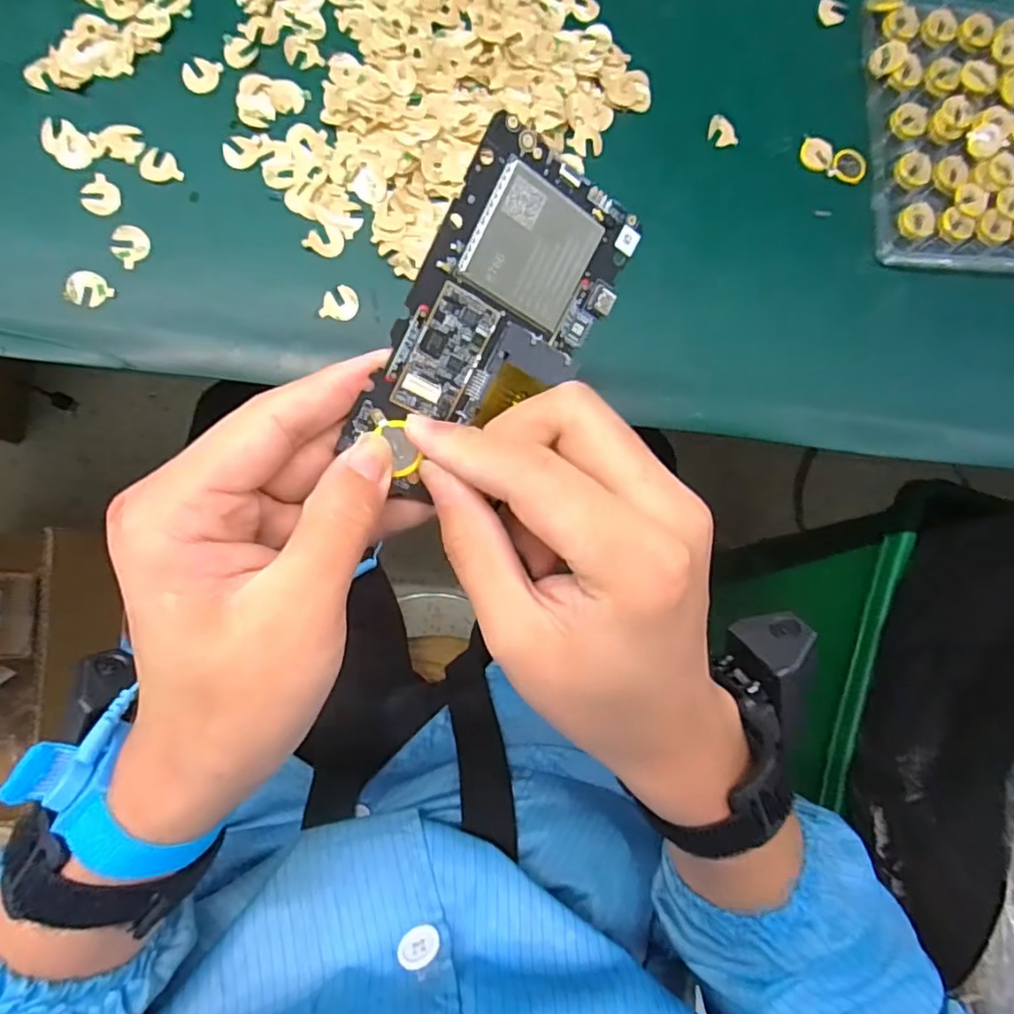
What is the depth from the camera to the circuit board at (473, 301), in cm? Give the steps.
Opposite edges: (505, 111), (342, 449)
Actual size across the view: about 13.1 cm
Size in the image = sqrt((505 - 342)^2 + (449 - 111)^2) = 375 px
Focal length: about 600 px
Depth = focal length * actual size / size in the image = 600 * 13.1 / 375 = 21.0 cm
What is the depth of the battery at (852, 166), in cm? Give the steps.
Opposite edges: (849, 148), (849, 185)
Actual size across the view: about 2.2 cm
Size in the image = 185 - 148 = 37 px
Depth = focal length * actual size / size in the image = 600 * 2.2 / 37 = 35.7 cm
